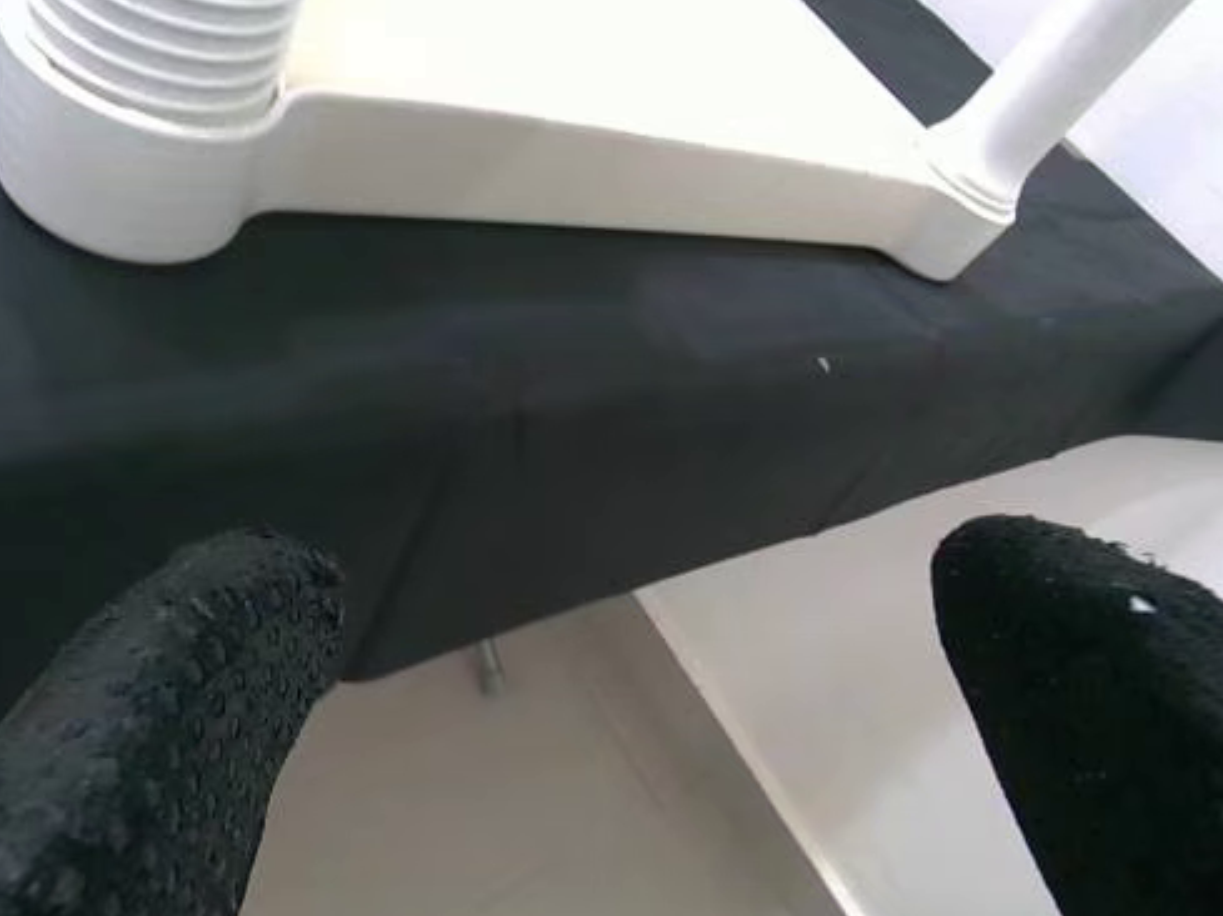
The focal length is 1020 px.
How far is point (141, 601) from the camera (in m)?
0.077
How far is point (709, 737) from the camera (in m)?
1.093
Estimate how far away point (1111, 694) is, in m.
0.075
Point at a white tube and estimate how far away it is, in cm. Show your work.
Position in the image: (1109, 21)
Edge pixels: (1057, 5), (1125, 71)
Size in pixels = sqrt((1125 - 1057)^2 + (71 - 5)^2) = 95 px
Actual size ≈ 3.9 cm
Distance from the camera = focal length * actual size / size in pixels = 1020 * 3.9 / 95 = 41.9 cm
